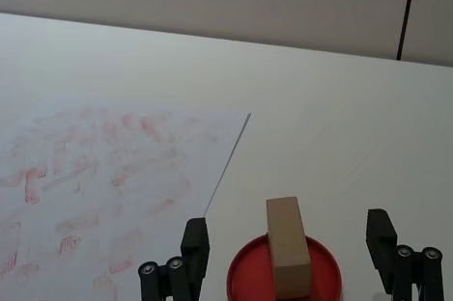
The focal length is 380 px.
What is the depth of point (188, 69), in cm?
42.8
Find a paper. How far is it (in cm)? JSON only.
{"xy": [76, 184], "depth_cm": 28.0}
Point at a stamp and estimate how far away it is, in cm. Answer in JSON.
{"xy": [288, 251], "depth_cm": 19.0}
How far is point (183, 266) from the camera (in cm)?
14.6
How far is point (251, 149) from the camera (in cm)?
31.7
